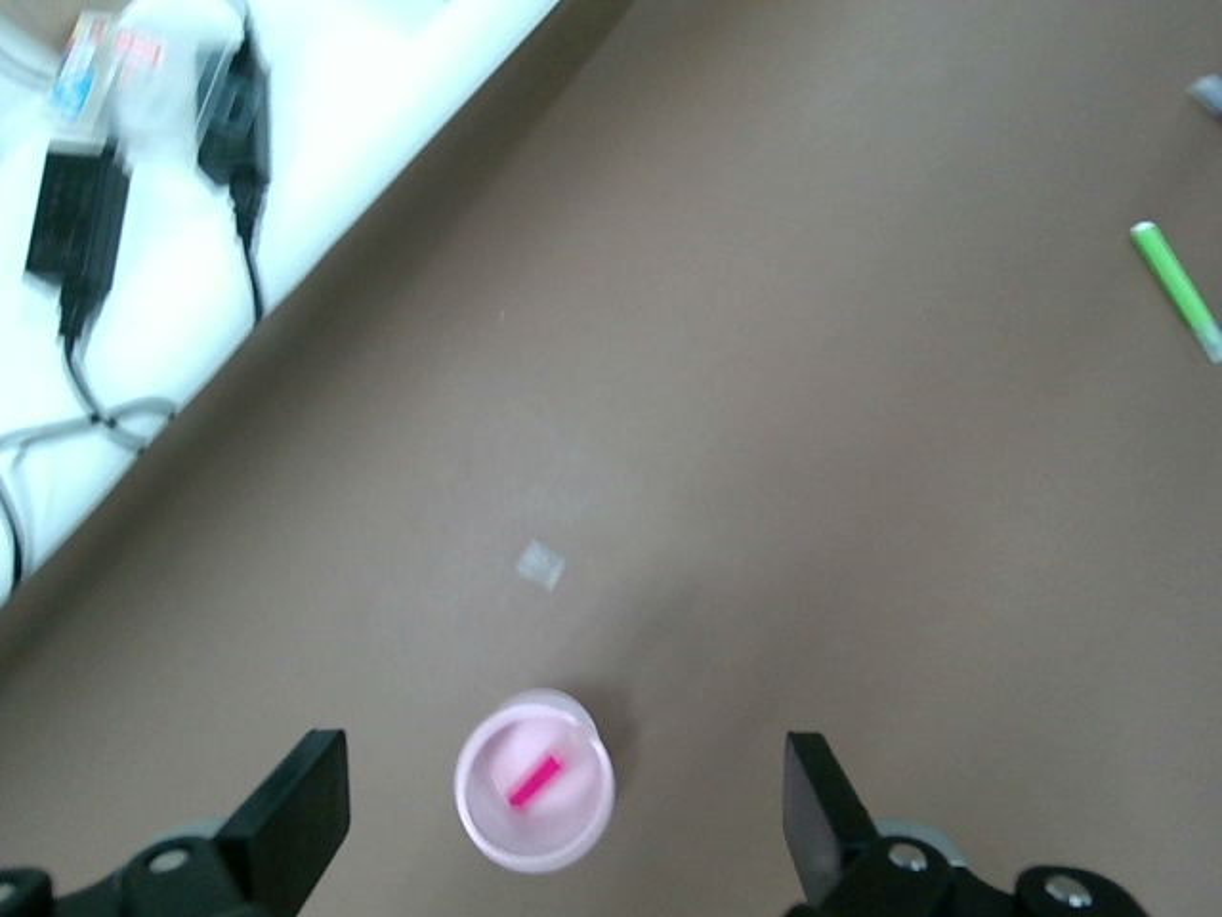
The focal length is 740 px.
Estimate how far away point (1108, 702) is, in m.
0.550
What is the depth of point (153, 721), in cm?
50.9
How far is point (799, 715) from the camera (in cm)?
53.6
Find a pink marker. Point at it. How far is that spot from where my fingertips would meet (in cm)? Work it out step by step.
Where the fingertips would meet: pixel (570, 746), depth ~ 16.4 cm
Pink marker: pixel (554, 765), depth ~ 50.9 cm
Forward = object depth - fingertip depth = 50.9 - 16.4 = 34.5 cm
Right of the fingertips ~ -3.3 cm
Down from the fingertips ~ 14.4 cm
Straight-line distance = sqrt(forward**2 + right**2 + down**2) = sqrt(34.5**2 + (-3.3)**2 + 14.4**2) = 37.5 cm
